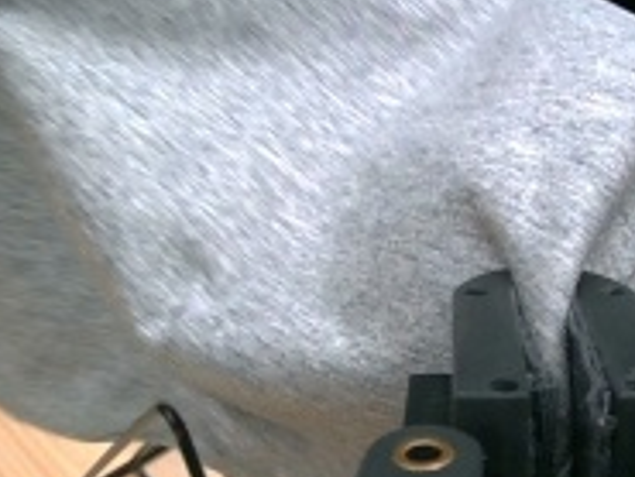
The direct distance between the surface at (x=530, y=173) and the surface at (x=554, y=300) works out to 2.8 centimetres.
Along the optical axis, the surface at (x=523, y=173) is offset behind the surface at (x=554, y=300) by 2.1 centimetres.
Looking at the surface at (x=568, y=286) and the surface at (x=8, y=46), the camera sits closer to the surface at (x=568, y=286).
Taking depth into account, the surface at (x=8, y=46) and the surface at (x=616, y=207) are 13.9 centimetres apart.
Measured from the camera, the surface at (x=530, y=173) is 11.7 centimetres away.
